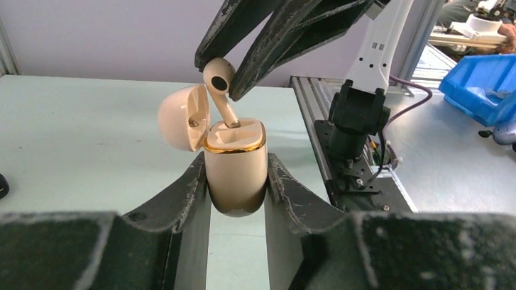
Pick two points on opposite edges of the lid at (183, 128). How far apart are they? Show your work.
True span ≈ 2.1 cm
Opposite edges: (181, 89), (185, 150)
Apparent span = √((185 - 181)² + (150 - 89)²) = 61 px
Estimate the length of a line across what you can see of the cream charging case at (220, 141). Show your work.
True span ≈ 4.9 cm
Opposite edges: (182, 89), (263, 198)
Apparent span = √((263 - 182)² + (198 - 89)²) = 136 px
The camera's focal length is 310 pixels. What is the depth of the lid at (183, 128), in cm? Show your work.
Distance from the camera = focal length × true span / apparent span = 310 × 2.1 / 61 = 10.7 cm
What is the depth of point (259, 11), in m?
0.13
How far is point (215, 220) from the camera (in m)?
0.44
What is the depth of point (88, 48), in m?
0.75
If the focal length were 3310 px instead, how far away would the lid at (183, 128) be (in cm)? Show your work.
Distance from the camera = focal length × true span / apparent span = 3310 × 2.1 / 61 = 114.0 cm
